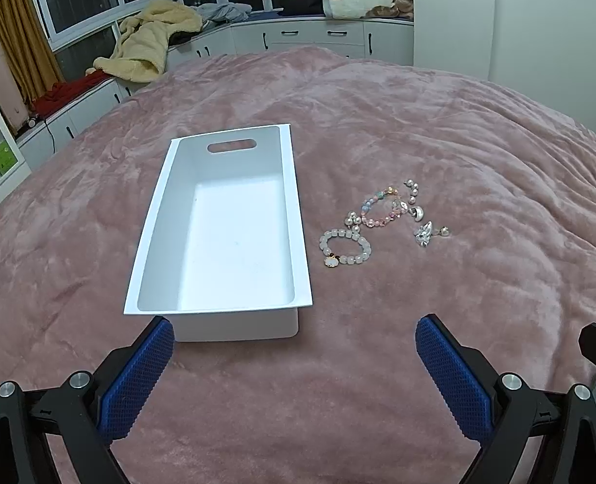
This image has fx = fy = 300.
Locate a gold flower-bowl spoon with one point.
Not in this picture.
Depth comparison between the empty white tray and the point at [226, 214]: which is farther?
point at [226, 214]
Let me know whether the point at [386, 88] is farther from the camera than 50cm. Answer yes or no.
Yes.
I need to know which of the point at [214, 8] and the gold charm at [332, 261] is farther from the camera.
point at [214, 8]
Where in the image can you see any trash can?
Not in this picture.
